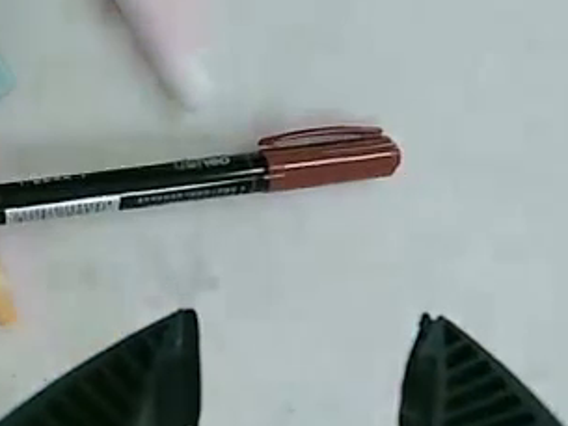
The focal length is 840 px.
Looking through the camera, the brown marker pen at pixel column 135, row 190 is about 20.7 centimetres away.
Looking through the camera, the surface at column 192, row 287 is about 22.7 centimetres away.
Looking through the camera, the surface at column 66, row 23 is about 20.9 centimetres away.
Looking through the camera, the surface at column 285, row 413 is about 23.8 centimetres away.
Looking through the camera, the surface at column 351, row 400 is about 24.3 centimetres away.
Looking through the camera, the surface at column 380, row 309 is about 24.2 centimetres away.
